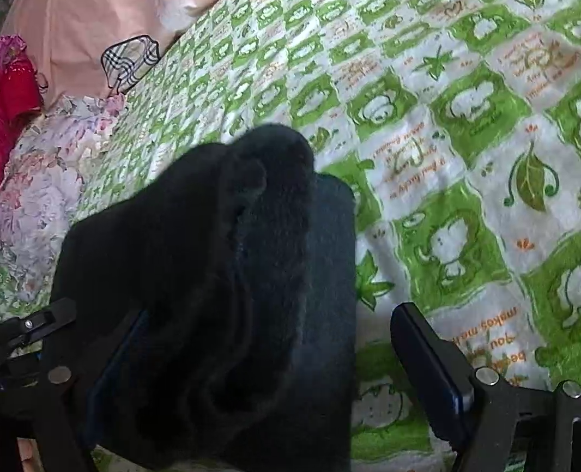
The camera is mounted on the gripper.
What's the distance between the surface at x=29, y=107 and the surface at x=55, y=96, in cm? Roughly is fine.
7
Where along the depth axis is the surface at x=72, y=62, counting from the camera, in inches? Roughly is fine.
21
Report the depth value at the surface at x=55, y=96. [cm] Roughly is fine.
59
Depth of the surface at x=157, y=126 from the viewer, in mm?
412
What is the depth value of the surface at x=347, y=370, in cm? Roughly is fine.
11
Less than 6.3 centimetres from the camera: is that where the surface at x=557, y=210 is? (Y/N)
N.
